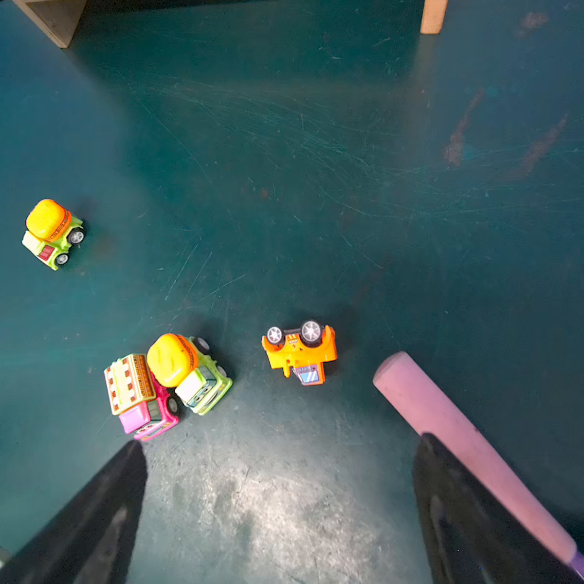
quick check: the orange car to the left of gripper? True or false?

False.

Is the pink handle more than 0.05 m from the gripper's fingertips in a straight line? True or false?

True.

Advancing 0.04 m: do the gripper fingertips pass the orange car? True or false?

False.

